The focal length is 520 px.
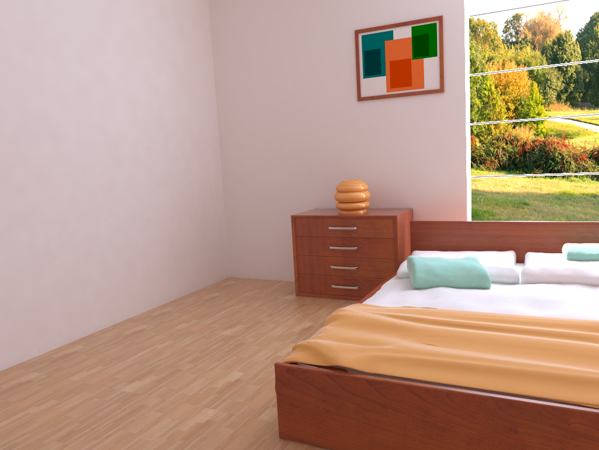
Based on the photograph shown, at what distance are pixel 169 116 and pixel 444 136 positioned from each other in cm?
206

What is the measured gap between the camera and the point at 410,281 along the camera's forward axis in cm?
292

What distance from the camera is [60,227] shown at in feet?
10.2

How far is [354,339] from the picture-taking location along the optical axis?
206 cm

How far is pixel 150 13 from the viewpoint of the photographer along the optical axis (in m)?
3.79

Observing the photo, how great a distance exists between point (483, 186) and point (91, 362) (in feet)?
14.1

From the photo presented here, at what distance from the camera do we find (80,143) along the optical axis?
325cm

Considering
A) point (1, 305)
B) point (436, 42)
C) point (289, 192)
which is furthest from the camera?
point (289, 192)

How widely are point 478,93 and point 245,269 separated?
3058 mm

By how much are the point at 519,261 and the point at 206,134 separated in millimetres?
2638

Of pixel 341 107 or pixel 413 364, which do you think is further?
pixel 341 107

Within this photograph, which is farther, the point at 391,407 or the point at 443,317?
the point at 443,317

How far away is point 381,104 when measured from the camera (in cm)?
386

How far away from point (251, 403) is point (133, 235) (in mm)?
1831

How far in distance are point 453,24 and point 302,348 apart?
2.63m

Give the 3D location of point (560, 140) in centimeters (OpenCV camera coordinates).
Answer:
(263, -84, 522)

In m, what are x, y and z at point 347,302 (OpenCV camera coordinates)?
(0.34, 0.55, 3.72)

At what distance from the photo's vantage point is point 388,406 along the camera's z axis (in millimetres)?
1747

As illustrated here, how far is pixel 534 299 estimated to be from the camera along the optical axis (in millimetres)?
2461

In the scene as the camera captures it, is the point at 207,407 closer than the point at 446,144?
Yes

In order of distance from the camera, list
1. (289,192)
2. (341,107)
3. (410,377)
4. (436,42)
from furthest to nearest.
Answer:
(289,192)
(341,107)
(436,42)
(410,377)

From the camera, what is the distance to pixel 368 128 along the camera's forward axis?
3934 mm

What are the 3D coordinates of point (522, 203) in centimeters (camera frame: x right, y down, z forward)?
(234, -22, 545)
